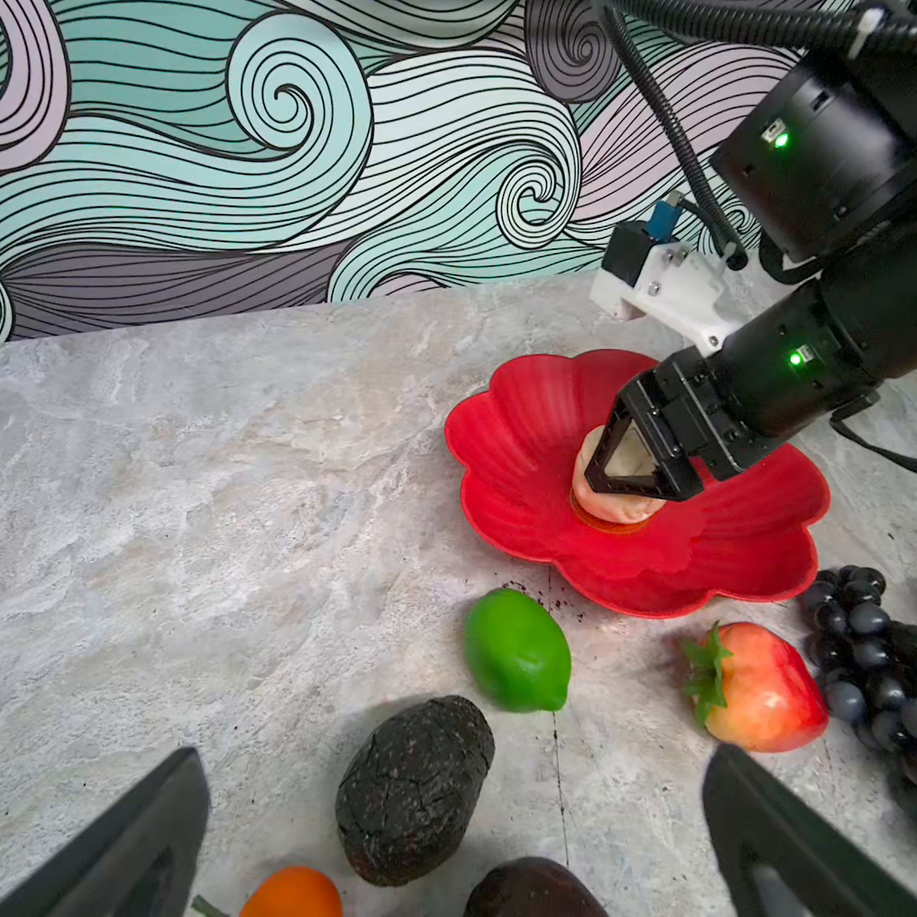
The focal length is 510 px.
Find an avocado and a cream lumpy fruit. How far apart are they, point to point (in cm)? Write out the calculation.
Avocado: pixel (415, 787), depth ≈ 20.6 cm
Cream lumpy fruit: pixel (608, 500), depth ≈ 34.4 cm
Gap across the image ≈ 15.5 cm
Depth gap = 34.4 − 20.6 = 13.8 cm
Total distance = √(gap across the image² + depth gap²) = √(15.5² + 13.8²) = 20.8 cm
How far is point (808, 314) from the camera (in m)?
0.229
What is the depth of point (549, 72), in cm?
57.2
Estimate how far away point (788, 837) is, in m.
0.071
